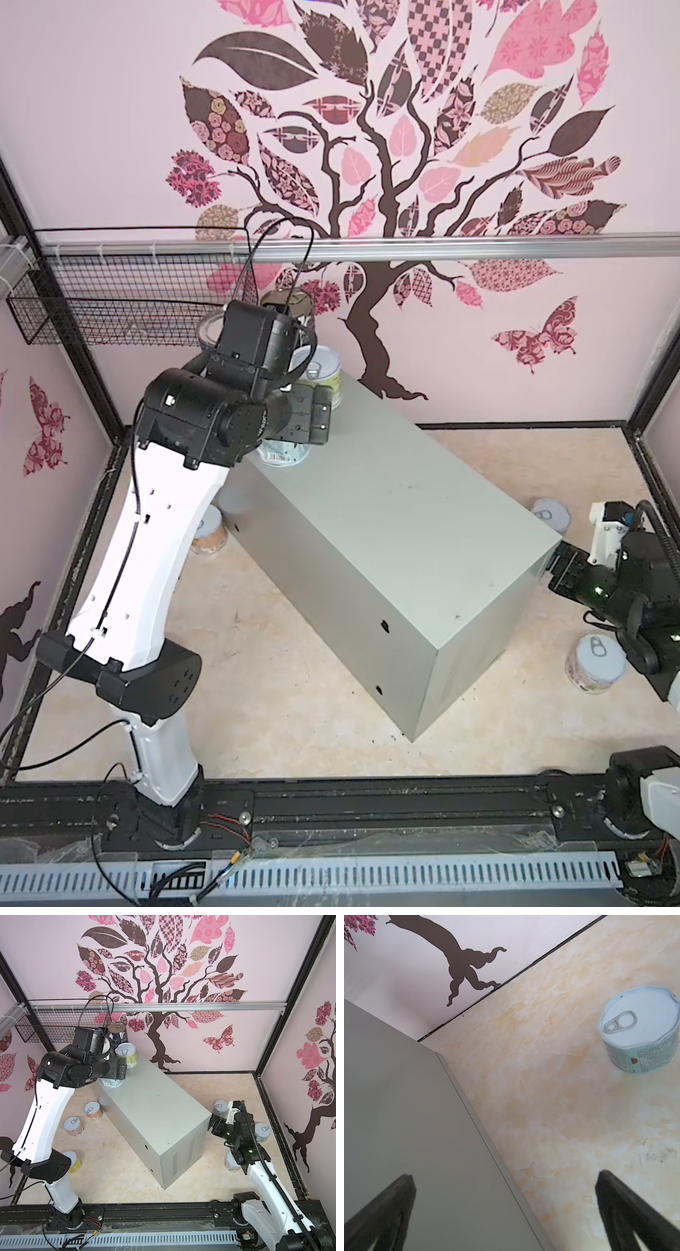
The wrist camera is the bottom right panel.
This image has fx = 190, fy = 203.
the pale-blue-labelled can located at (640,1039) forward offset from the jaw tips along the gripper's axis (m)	0.123
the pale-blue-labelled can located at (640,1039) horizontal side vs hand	right
